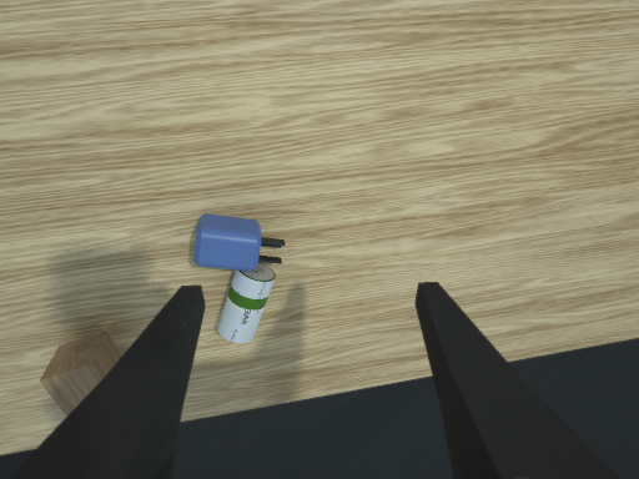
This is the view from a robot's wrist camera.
| the plug located at [231, 243] camera depth (cm) | 25.9 |
| the point at [358, 437] observed depth (cm) | 150.9 |
| more distant: the point at [556, 231] or the battery located at [245, 303] | point at [556, 231] |
| the block located at [79, 369] / the battery located at [245, 303] distance (cm) | 11.0 |
| nearer item, the point at [209, 230] vs the point at [622, 286] | point at [209, 230] |
| true distance the point at [594, 322] to the point at [358, 437] (cm) | 128.6 |
